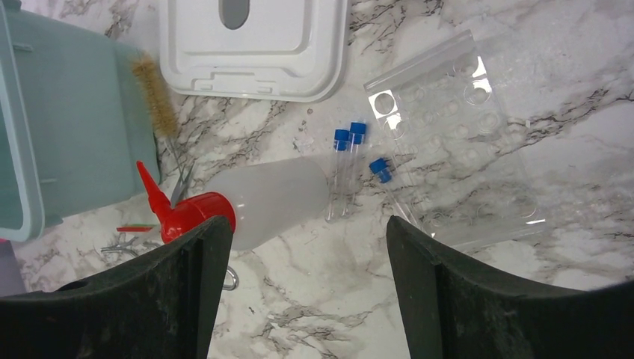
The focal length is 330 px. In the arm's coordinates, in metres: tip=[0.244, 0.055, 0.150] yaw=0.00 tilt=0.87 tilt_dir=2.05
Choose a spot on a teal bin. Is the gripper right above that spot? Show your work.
Teal bin: pixel (78, 136)
Spot straight below the gripper: (392, 185)
Error right in the image ≈ -0.270 m
Error up in the image ≈ 0.044 m
Image right, in the arm's axes = (cos(yaw), sin(yaw)) = (cos(0.00), sin(0.00)) = (1.000, 0.000)
Image up, in the arm's axes = (-sin(yaw), cos(yaw)) = (0.000, 1.000)
Move = error right × image right + error up × image up = -0.270 × (1.000, 0.000) + 0.044 × (0.000, 1.000) = (-0.270, 0.044) m
Goal = tip + move = (0.244, 0.055) + (-0.270, 0.044) = (-0.026, 0.099) m
Length of the move = √((-0.270)² + 0.044²) = 0.274 m
Lined up (within 0.02 m)? 0.274 ≥ 0.02, so no
